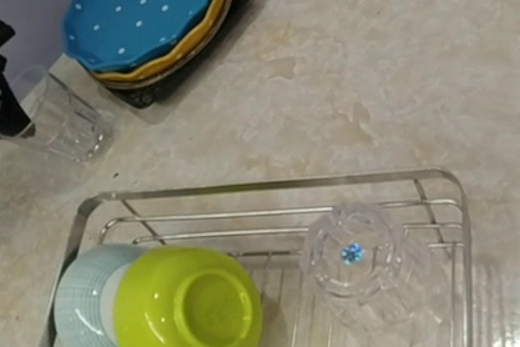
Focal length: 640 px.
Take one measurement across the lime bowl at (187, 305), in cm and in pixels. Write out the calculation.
Physical size ≈ 10.4 cm
Edges: (114, 314), (261, 314)
Apparent size = 261 - 114 = 147 px
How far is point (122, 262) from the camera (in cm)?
44.8
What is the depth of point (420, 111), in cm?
55.6
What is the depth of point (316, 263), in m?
0.383
